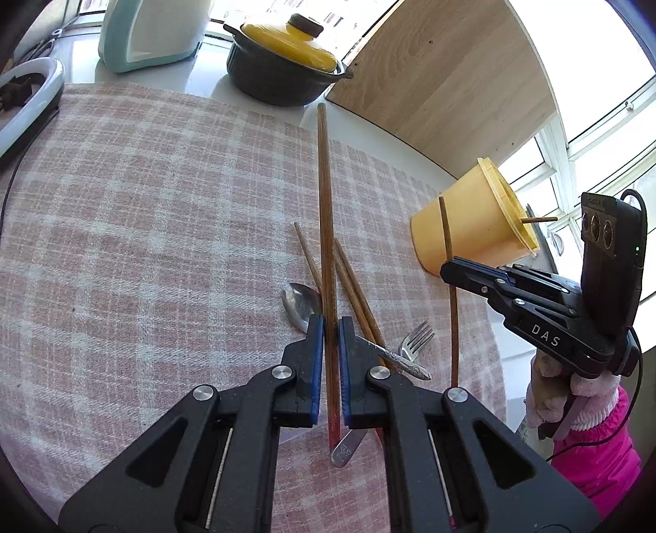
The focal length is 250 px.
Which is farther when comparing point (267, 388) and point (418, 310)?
point (418, 310)

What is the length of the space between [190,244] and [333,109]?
0.341 meters

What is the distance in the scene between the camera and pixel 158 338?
130 mm

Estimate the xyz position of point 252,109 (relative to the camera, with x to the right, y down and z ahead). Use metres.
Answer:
(-0.094, -0.186, 0.263)

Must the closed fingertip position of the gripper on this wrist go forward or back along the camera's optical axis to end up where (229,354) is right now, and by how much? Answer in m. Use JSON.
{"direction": "forward", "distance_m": 0.024}

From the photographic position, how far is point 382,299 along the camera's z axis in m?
0.259

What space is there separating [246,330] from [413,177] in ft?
1.292

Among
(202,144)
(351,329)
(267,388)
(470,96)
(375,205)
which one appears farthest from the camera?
(470,96)

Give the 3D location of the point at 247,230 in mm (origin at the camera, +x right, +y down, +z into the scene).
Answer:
(-66, -24, 200)

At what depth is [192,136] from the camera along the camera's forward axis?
19.8cm

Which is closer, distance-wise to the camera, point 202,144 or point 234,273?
point 234,273

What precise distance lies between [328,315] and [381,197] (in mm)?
248

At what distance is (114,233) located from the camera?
13.2 cm

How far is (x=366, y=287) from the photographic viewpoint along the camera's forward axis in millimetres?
253

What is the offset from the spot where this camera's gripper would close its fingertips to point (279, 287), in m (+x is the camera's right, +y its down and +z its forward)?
(-0.039, -0.013, 0.067)

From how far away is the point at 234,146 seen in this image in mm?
223

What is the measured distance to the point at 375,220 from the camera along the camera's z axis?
305 mm

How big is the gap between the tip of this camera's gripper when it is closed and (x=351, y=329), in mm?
26

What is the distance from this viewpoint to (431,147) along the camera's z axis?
0.520 meters

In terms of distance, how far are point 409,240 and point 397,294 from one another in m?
0.093

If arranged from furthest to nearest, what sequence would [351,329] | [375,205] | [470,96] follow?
[470,96], [375,205], [351,329]

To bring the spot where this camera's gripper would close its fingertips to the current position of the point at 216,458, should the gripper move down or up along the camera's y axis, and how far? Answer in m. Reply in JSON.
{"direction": "down", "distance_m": 0.022}

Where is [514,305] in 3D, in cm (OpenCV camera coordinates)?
(11.5, 2.8, 12.5)

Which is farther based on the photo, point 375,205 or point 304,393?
point 375,205

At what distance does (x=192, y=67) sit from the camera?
23.3 cm

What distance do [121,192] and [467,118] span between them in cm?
62.1

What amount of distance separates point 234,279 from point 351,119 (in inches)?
13.99
